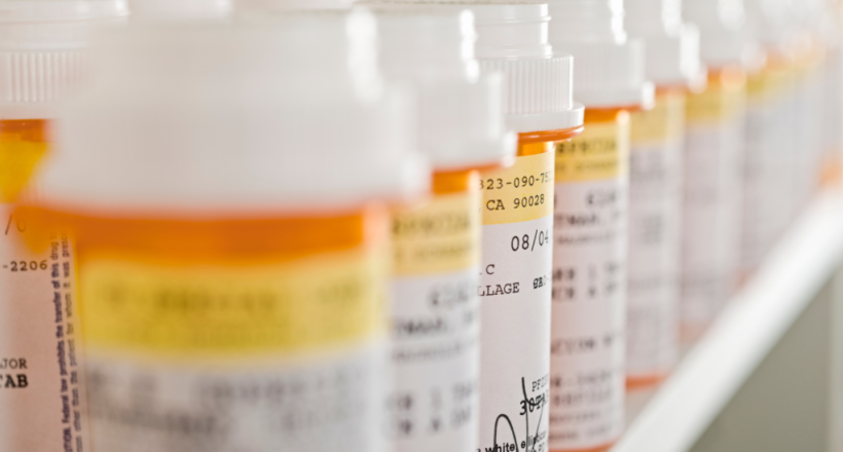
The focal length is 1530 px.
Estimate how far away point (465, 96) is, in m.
0.187
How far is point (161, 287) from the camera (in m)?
0.160
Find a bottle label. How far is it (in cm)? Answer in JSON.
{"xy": [655, 237], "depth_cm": 30.7}
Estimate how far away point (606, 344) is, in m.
0.263
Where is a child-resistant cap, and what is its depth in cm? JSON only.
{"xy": [239, 122], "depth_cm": 15.7}
